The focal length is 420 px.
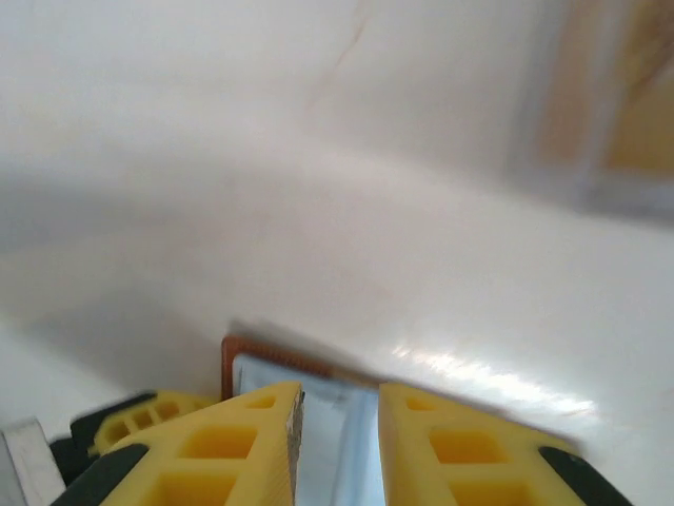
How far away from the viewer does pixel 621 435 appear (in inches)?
5.56

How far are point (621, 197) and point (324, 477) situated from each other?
168 millimetres

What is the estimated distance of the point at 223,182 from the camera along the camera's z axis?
0.626 ft

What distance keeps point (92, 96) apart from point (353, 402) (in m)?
0.203

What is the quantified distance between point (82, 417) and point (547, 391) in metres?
0.199

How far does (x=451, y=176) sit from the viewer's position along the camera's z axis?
0.477 ft

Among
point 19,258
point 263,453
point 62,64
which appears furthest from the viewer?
point 19,258

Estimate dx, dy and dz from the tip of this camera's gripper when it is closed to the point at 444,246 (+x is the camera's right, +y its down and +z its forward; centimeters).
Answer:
(3.9, -3.6, 5.9)

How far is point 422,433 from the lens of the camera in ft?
0.224

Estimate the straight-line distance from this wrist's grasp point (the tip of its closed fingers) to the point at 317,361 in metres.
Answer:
0.100

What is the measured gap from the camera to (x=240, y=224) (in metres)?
0.192

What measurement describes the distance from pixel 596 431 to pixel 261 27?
0.196m

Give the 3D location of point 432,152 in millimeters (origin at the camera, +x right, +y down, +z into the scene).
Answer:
(34, -36, 146)

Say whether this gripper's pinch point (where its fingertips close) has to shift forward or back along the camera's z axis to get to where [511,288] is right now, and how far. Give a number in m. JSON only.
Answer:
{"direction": "forward", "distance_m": 0.052}

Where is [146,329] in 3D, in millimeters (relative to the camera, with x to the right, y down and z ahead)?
(-111, 45, 242)

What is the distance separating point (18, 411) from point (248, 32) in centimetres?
37.2

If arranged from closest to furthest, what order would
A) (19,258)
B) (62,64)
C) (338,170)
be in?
(338,170)
(62,64)
(19,258)

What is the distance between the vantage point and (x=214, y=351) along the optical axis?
0.222 metres

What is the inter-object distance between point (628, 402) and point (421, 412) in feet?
0.350

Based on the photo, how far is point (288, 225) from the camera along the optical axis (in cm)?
18.1

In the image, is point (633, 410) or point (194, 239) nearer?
point (633, 410)

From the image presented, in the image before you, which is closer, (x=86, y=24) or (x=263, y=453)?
(x=263, y=453)

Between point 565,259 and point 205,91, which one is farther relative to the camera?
point 205,91

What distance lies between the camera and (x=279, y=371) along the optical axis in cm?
19.5

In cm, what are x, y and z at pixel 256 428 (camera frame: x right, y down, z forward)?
(-1.3, 3.0, 7.0)

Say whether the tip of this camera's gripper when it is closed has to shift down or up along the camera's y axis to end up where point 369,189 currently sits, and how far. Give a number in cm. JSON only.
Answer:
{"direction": "up", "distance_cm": 5.8}

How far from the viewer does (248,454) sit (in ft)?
0.203
